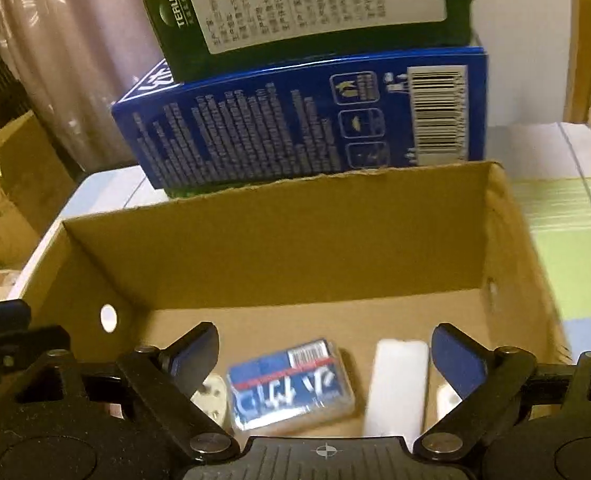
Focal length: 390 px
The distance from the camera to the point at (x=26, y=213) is 94.5 centimetres.
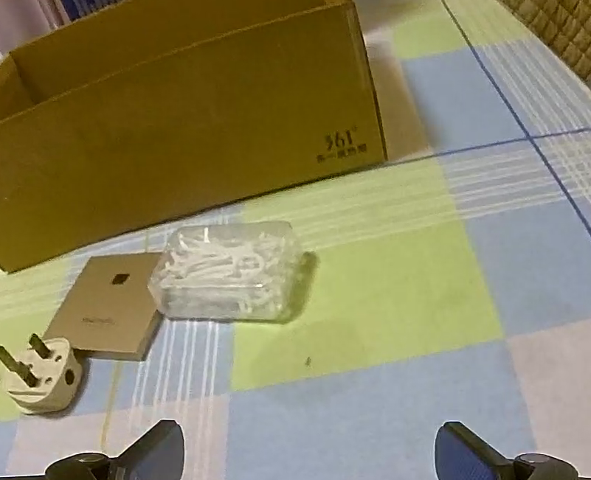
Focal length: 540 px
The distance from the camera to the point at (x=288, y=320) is 31.7 centimetres.
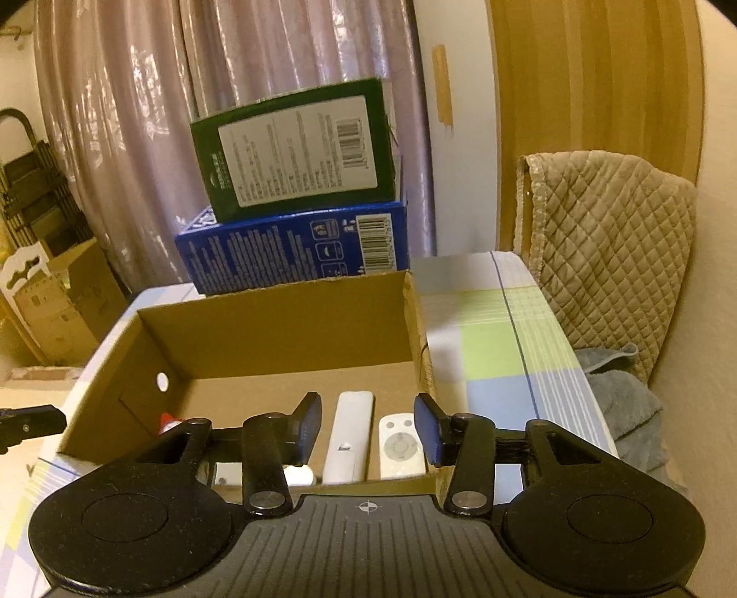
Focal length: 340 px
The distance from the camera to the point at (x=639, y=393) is 49.1 centimetres.
